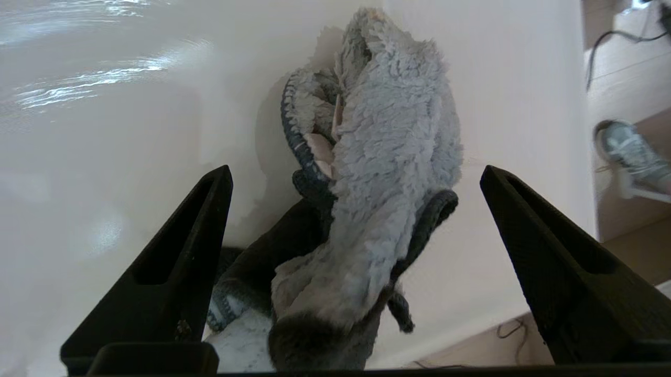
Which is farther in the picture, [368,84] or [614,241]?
[614,241]

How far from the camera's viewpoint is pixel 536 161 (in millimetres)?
175

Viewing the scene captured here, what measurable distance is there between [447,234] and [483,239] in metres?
0.021

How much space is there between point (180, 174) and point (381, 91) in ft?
0.313

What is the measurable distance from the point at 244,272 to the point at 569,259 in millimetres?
101

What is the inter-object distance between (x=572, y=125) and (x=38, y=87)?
24.0 cm

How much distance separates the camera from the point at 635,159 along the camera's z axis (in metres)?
0.975

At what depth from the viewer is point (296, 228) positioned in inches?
5.15

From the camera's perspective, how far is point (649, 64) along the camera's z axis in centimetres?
93.0

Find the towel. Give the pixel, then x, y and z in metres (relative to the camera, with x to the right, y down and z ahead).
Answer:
(388, 157), at (0.015, -0.009, 0.099)

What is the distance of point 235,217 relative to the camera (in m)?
0.156

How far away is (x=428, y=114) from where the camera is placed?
4.04 inches

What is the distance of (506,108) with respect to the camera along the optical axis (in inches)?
6.46

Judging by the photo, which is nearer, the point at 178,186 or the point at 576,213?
the point at 178,186

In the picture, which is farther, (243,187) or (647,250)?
(647,250)

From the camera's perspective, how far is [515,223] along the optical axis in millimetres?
101

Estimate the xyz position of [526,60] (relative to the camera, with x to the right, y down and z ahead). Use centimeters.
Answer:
(9.0, -6.1, 15.9)

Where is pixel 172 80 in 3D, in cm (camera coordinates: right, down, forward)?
(-6.6, -4.4, 13.6)
